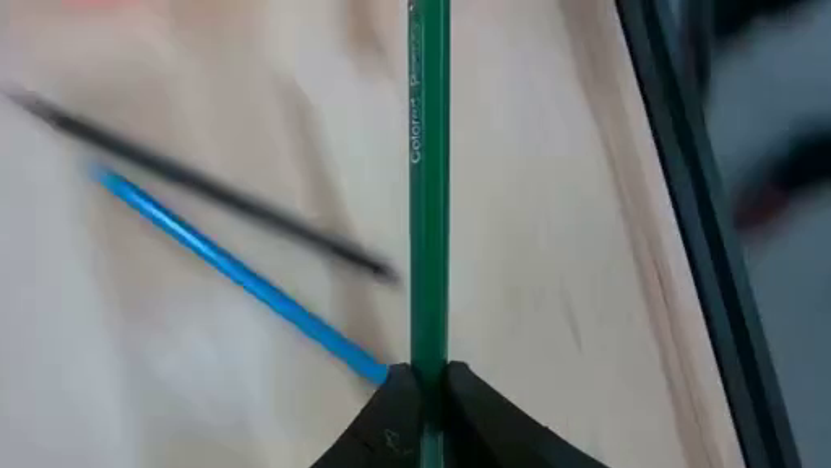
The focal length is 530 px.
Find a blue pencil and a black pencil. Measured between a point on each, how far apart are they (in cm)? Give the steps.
Blue pencil: at (236, 277), depth ~ 20.9 cm
Black pencil: at (203, 187), depth ~ 21.2 cm
Offset in the image plane ~ 3.9 cm
Depth offset = 21.2 - 20.9 = 0.3 cm
Straight-line distance = sqrt(offset in the image plane**2 + depth offset**2) = sqrt(3.9**2 + 0.3**2) = 3.9 cm
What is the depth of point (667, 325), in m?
0.21
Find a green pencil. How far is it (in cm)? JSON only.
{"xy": [426, 195], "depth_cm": 9.7}
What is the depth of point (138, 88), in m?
0.21
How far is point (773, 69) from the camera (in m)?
0.21
